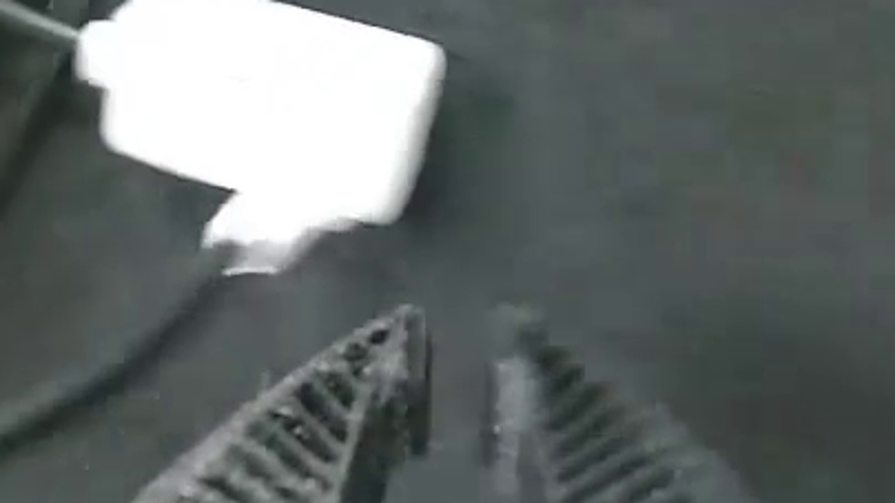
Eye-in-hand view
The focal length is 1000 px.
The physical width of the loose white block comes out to five centimetres.
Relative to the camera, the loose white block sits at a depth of sixteen centimetres.
